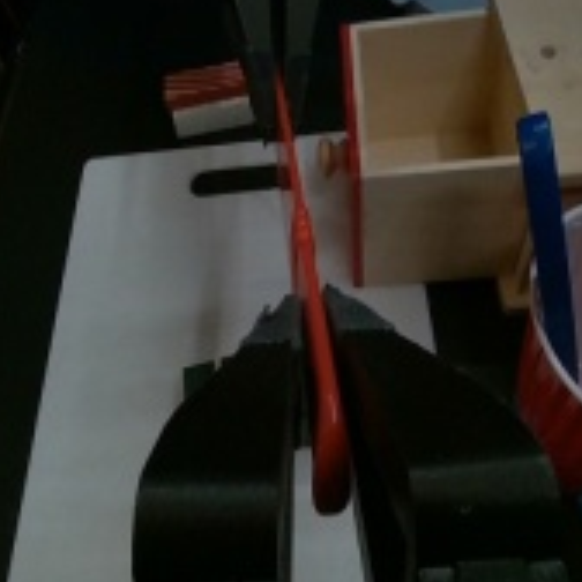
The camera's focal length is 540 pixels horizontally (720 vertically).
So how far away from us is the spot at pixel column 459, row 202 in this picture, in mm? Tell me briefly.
328 millimetres.

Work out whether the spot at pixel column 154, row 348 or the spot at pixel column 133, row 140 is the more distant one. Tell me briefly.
The spot at pixel column 133, row 140.

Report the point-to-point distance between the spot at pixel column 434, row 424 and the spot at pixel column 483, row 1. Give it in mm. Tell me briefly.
505 millimetres

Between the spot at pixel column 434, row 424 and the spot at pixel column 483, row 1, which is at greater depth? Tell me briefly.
The spot at pixel column 483, row 1 is further.

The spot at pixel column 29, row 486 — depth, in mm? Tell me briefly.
Depth: 344 millimetres.

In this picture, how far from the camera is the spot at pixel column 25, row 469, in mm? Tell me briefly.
Approximately 348 millimetres.

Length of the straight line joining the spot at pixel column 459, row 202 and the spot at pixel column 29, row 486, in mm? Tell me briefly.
It's about 299 millimetres.

